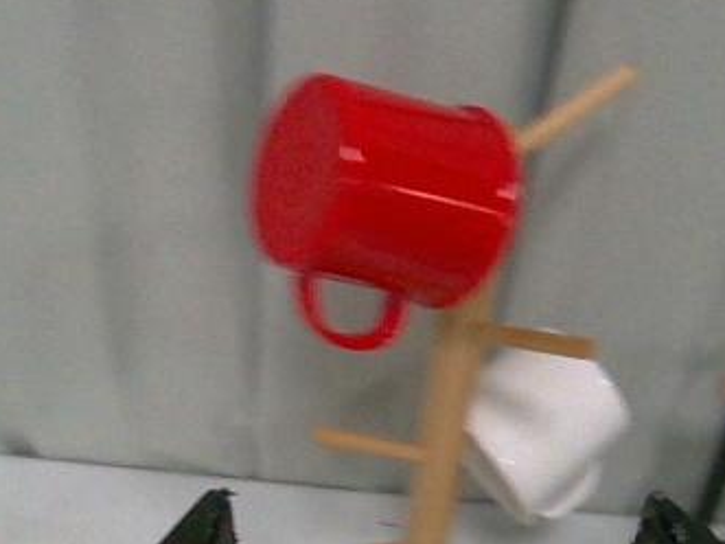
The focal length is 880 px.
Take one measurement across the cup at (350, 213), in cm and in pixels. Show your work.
Physical size ≈ 9.1 cm
Endpoints: (252, 192), (504, 248)
Size in pixels = sqrt((504 - 252)^2 + (248 - 192)^2) = 258 px
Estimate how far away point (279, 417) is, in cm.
50.5
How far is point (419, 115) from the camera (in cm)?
29.3
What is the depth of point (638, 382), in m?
0.474
